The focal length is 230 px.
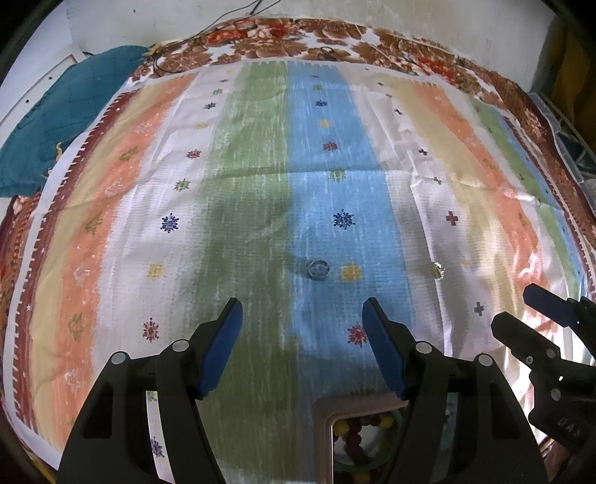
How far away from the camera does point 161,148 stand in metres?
0.271

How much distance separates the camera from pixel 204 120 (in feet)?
0.978

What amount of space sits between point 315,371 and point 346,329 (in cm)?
4.5

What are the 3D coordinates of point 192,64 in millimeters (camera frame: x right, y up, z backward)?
(-299, 496, -425)

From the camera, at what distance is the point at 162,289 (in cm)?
18.3

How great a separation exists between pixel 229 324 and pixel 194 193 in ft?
0.633

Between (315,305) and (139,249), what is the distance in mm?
190

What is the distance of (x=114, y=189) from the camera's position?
9.25 inches

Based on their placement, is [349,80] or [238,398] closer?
[238,398]

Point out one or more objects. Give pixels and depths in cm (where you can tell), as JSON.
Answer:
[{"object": "bluish glass ring", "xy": [319, 268]}, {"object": "striped cloth", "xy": [260, 178], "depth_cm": 25.2}, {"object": "floral bedsheet", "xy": [335, 44]}, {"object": "teal cushion", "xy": [56, 123]}]

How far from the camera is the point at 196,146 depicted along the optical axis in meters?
0.273

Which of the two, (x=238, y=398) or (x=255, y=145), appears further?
(x=255, y=145)

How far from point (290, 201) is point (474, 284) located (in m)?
0.227

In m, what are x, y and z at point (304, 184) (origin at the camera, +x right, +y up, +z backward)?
(0.003, 0.069, -0.249)

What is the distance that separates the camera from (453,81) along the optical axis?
462mm

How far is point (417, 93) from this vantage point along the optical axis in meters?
0.395

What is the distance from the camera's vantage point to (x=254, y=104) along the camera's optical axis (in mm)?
319

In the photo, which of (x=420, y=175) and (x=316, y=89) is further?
(x=316, y=89)
